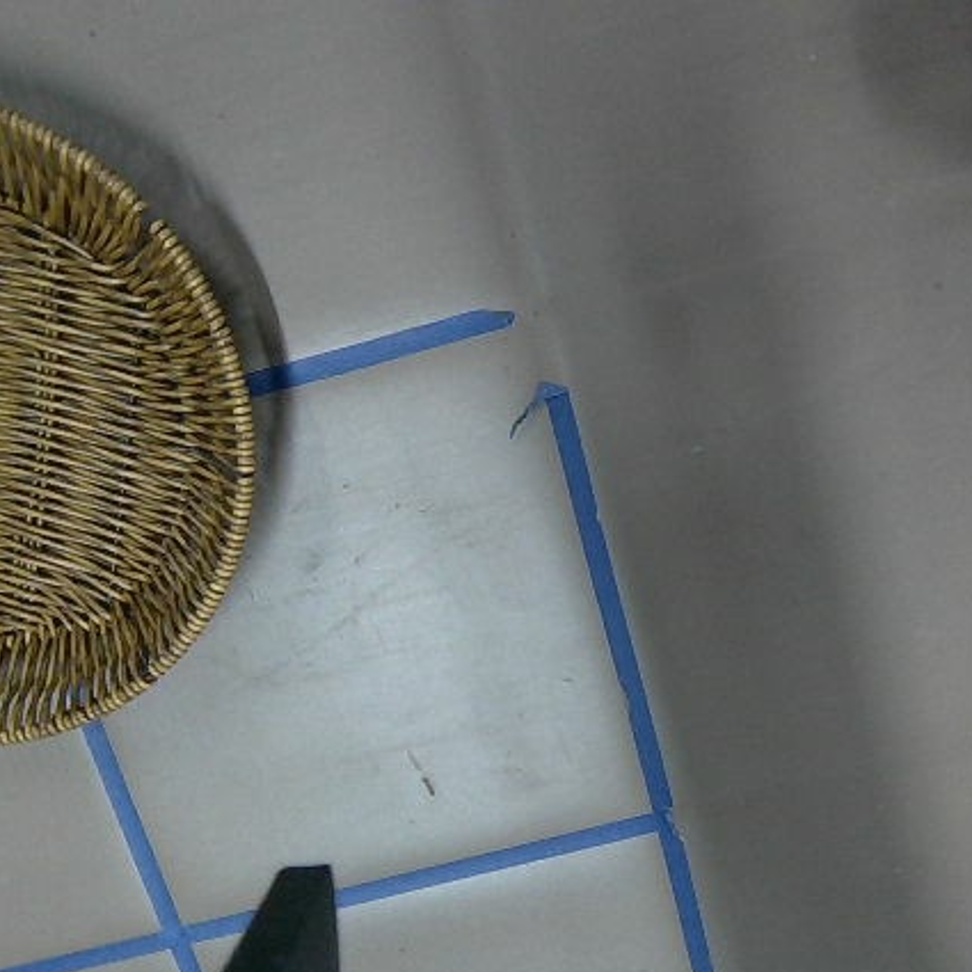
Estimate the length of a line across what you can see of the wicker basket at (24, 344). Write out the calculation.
Physical size: about 23.5 cm
Opposite edges: (33, 124), (33, 737)
Size in pixels = 737 - 124 = 613 px
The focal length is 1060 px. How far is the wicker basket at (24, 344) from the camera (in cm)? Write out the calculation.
Depth = focal length * physical size / size in pixels = 1060 * 23.5 / 613 = 40.6 cm
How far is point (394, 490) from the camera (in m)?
0.444
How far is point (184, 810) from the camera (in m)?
0.478
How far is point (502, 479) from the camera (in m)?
0.444
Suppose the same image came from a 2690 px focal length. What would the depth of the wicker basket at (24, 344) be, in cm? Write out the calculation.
Depth = focal length * physical size / size in pixels = 2690 * 23.5 / 613 = 103.1 cm
